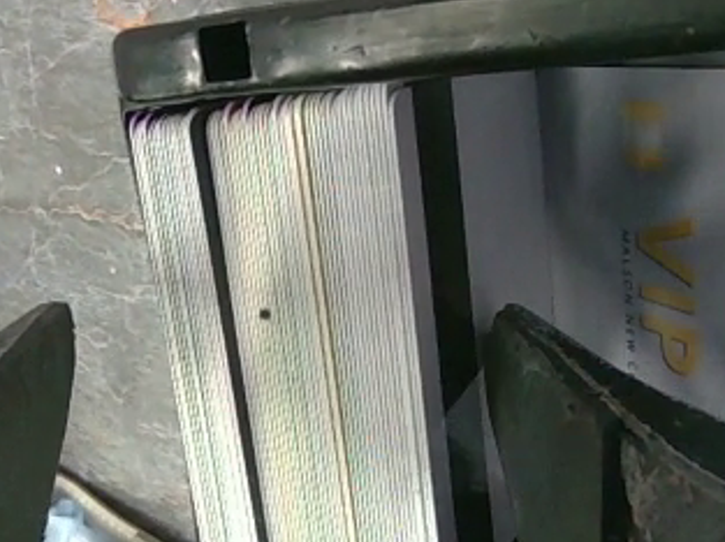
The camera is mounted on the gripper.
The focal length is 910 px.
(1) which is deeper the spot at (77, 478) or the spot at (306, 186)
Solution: The spot at (77, 478)
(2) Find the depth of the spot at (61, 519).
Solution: 0.254m
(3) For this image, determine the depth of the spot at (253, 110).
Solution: 0.133m
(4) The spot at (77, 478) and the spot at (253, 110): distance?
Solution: 0.165m
